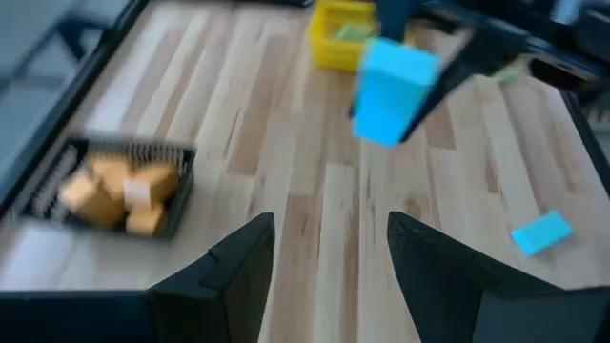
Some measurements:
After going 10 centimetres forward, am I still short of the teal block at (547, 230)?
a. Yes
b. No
a

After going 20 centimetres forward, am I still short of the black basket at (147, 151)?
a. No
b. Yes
b

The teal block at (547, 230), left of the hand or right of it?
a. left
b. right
b

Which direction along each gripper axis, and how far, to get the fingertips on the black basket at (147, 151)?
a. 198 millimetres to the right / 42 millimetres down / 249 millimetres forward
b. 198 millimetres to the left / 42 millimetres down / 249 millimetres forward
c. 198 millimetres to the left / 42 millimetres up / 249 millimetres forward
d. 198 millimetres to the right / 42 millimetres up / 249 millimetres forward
b

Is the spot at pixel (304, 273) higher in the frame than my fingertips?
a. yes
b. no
b

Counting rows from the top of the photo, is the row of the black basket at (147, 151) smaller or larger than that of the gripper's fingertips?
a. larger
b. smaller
b

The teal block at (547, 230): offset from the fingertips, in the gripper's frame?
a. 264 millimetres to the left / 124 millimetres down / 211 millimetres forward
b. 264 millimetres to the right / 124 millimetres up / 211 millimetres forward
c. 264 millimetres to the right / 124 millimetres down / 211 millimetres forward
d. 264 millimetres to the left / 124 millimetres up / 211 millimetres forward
c

